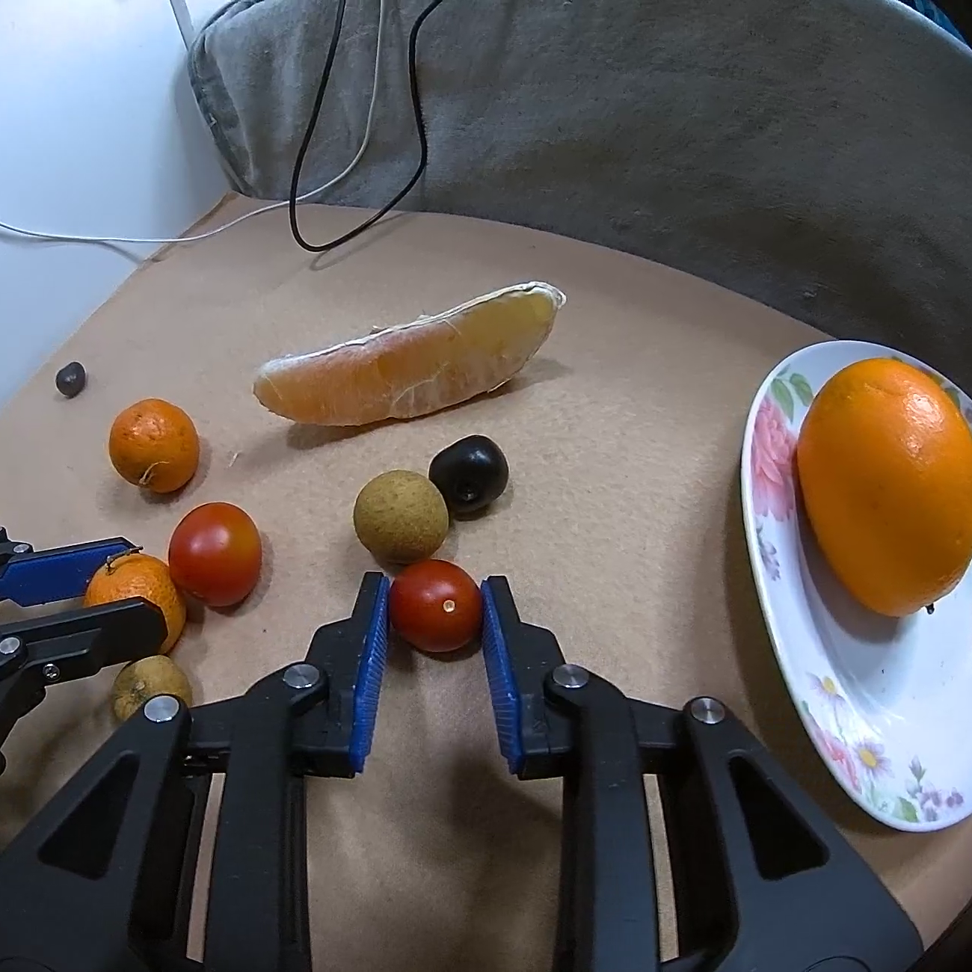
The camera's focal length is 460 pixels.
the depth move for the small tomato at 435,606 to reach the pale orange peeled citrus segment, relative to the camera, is farther
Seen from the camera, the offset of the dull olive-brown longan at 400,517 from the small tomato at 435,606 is 1 centimeter left, 2 centimeters up and 1 centimeter forward.
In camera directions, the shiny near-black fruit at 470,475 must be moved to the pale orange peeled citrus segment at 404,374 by 2 centimeters left, 4 centimeters up and 3 centimeters forward.
